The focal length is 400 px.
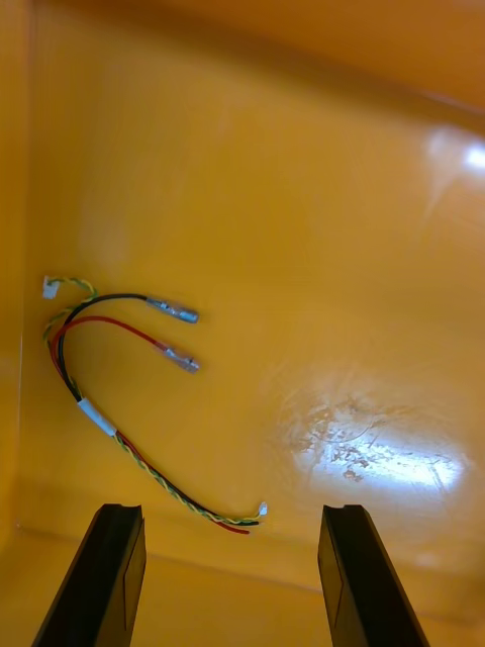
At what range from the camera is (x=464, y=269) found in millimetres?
155

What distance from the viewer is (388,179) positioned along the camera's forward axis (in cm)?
14.2

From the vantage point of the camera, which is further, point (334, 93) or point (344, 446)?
point (344, 446)

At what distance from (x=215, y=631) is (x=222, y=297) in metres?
0.19

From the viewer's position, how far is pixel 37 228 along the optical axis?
0.16 meters

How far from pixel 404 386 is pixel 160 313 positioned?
0.11 metres

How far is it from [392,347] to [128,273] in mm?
115

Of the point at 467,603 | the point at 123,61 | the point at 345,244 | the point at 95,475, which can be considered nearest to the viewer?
the point at 123,61

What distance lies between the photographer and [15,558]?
8.85 inches

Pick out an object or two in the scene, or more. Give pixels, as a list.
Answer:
- cable (98, 417)

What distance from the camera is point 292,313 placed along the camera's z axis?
0.546 feet

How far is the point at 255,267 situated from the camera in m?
0.16

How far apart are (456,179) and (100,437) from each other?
19.2 cm

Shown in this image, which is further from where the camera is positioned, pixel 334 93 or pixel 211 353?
pixel 211 353

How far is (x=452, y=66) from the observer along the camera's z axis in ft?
0.41

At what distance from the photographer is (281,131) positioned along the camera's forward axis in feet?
0.45

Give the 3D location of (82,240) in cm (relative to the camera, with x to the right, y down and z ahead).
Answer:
(-6.0, -3.3, 15.7)

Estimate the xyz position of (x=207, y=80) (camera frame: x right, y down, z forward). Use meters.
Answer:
(-0.009, -0.081, 0.132)
